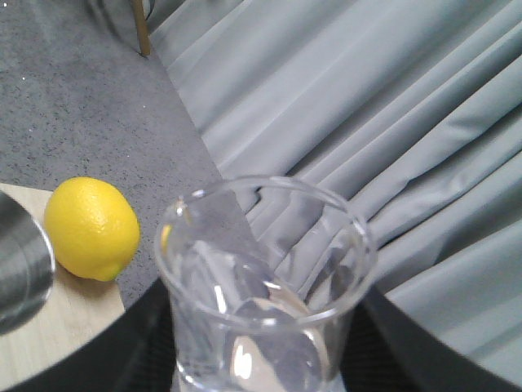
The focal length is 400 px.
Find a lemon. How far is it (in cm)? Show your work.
Location: (91, 224)
Opposite edges: (54, 191), (126, 264)
Apparent size = sqrt((126 - 54)^2 + (264 - 191)^2) = 103 px
Actual size ≈ 7.8 cm
Distance from the camera = focal length * actual size / apparent size = 400 * 7.8 / 103 = 30.3 cm
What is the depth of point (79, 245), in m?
0.29
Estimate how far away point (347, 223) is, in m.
0.10
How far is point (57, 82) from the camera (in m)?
0.51
